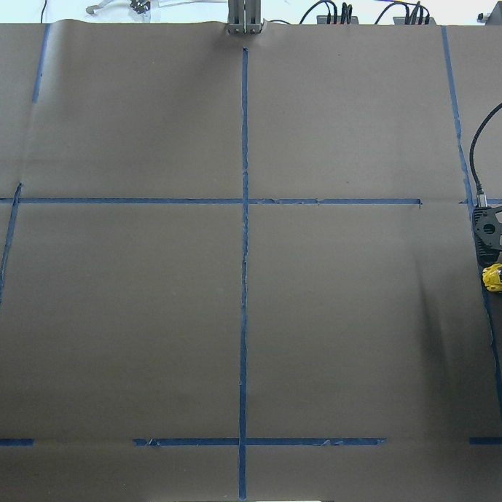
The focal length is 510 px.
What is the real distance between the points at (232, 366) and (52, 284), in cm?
32.7
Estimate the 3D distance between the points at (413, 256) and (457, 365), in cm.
18.9
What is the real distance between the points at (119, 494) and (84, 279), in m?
0.338
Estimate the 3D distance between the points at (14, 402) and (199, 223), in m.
0.403
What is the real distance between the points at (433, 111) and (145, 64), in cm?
56.7
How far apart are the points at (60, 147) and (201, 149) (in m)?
0.259
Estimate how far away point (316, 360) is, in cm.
79.9
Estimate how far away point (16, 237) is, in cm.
86.3
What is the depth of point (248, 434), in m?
0.759
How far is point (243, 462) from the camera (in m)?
0.747
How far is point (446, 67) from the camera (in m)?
1.007
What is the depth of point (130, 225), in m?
0.882
